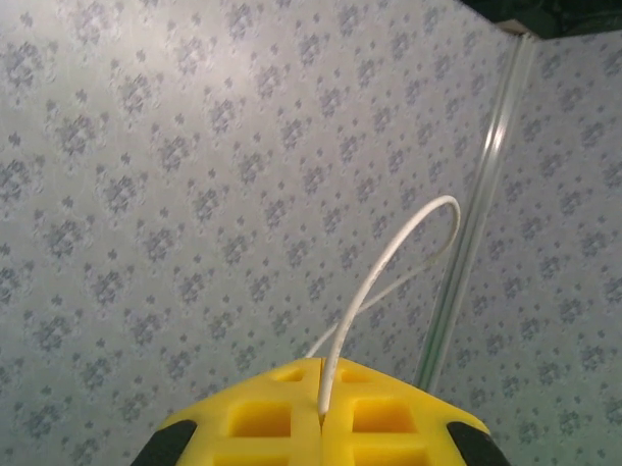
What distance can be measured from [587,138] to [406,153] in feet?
1.09

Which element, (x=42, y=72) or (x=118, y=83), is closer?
(x=42, y=72)

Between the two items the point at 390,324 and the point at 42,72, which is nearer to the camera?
the point at 42,72

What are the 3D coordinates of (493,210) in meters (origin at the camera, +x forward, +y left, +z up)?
(0.875, -0.401, 0.049)

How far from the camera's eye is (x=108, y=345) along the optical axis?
0.56 m

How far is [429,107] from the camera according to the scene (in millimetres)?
768

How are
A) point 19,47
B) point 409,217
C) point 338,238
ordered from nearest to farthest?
point 19,47 < point 338,238 < point 409,217

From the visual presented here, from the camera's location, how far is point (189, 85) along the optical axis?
531 millimetres

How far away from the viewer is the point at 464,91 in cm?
80.5

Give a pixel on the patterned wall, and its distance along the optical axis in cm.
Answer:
(137, 138), 51.4 cm

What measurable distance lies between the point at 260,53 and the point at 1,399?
22.50 inches

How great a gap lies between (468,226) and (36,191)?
0.80 m

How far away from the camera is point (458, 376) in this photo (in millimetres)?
915

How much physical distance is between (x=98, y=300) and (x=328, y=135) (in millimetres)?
425

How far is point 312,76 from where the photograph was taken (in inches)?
24.45

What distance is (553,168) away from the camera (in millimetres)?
777

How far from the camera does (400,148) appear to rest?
2.478 feet

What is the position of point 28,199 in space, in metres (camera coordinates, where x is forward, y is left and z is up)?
(0.469, 0.333, 0.040)
